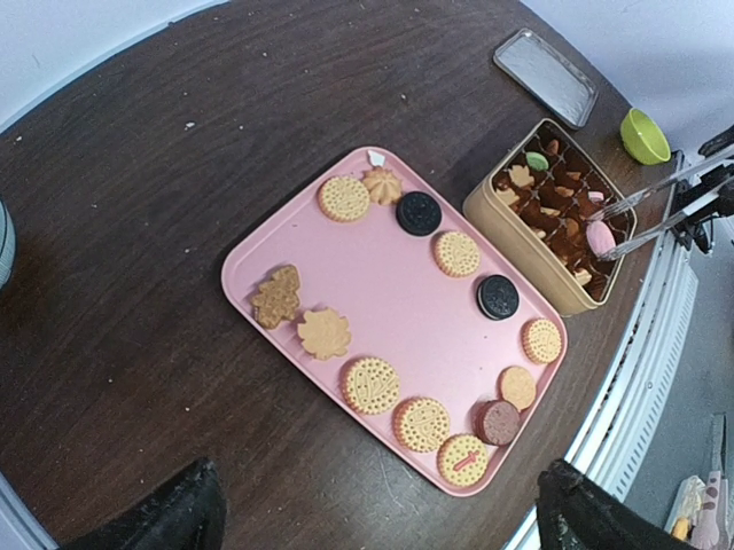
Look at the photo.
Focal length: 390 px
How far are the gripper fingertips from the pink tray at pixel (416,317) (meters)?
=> 0.261 metres
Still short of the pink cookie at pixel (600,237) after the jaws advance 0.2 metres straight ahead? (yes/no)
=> yes
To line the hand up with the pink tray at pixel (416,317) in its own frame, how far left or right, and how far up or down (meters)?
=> 0.033 metres right, 0.083 metres down
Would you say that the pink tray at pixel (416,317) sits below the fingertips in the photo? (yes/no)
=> no
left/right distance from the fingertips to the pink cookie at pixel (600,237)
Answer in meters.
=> 0.241 metres right
